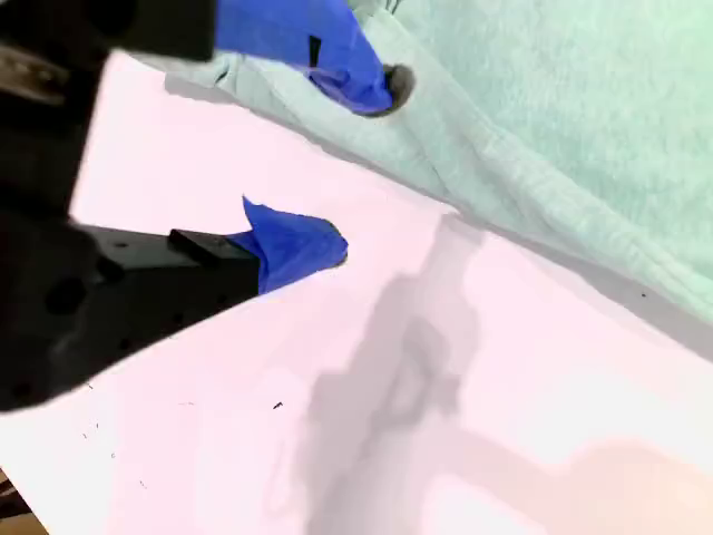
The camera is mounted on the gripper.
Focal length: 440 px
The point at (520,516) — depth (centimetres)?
From the lens, the point at (520,516) is about 12.5 centimeters away.
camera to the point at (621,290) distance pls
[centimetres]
By my estimate, the point at (621,290) is 12.0 centimeters from the camera.
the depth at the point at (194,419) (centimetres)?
The estimated depth of the point at (194,419) from the camera is 20.0 centimeters.
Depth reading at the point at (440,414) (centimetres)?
In camera coordinates, the point at (440,414) has a depth of 14.2 centimeters.
